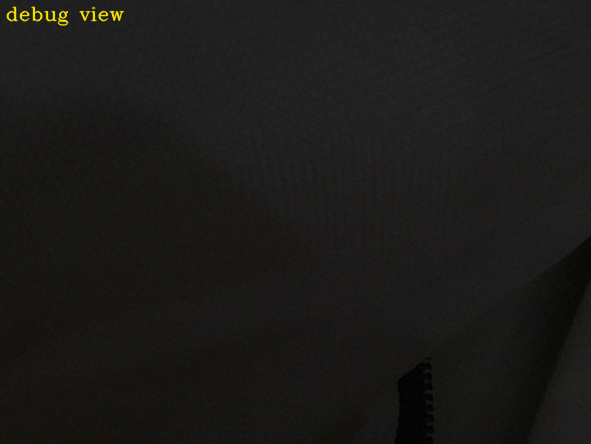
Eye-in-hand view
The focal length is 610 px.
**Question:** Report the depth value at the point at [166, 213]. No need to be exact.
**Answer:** Roughly 7 cm.

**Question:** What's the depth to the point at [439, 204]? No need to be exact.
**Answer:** Roughly 8 cm.

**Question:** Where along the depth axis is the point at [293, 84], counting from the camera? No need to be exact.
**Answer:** Roughly 7 cm.

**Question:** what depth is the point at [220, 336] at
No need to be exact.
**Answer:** Roughly 8 cm.

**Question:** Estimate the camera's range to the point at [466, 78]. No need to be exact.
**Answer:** Roughly 7 cm.

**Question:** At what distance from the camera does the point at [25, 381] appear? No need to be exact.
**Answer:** Roughly 8 cm.

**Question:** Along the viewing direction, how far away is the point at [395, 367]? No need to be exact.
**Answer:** Roughly 9 cm.

